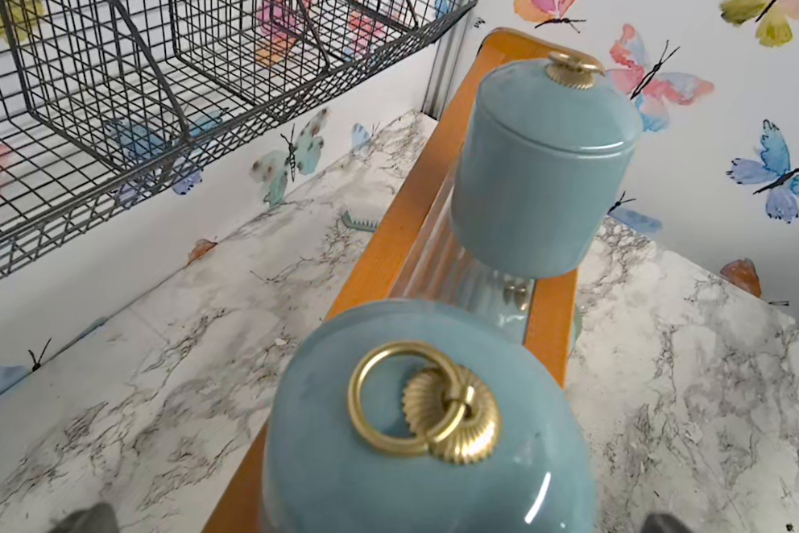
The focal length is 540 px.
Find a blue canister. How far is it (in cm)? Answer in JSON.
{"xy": [554, 130], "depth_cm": 23.1}
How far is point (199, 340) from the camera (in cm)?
55.5
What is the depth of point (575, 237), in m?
0.259
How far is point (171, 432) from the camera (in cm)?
48.4
